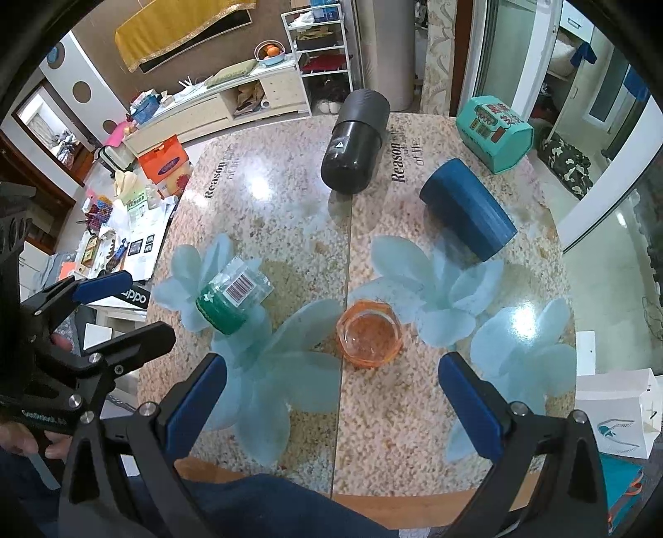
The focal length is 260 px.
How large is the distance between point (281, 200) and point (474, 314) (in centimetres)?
29.9

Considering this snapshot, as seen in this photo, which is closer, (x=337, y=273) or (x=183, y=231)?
(x=337, y=273)

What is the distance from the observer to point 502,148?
10.06 inches

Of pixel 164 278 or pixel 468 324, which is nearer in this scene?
pixel 468 324

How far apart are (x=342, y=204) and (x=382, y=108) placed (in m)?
0.167

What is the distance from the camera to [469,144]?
1.055 ft

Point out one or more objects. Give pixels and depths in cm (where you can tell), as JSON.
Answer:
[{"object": "white paper bag", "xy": [618, 414]}, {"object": "black cylinder", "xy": [355, 143], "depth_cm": 28.3}, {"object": "teal box", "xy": [493, 133], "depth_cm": 25.4}, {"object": "dark blue cup", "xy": [468, 210], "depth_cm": 24.2}]

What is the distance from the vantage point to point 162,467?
0.134 ft

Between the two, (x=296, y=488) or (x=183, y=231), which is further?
(x=183, y=231)

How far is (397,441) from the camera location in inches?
9.00

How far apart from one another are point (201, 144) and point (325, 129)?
1789mm

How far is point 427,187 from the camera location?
264 mm

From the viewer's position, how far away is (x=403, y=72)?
3.659ft

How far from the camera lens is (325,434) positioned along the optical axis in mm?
243

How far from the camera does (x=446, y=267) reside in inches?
11.16

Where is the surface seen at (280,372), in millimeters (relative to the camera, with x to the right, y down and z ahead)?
(-60, 104, 273)

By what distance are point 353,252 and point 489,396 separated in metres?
0.249

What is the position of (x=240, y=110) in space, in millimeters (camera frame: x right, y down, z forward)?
(-707, -1297, 1509)
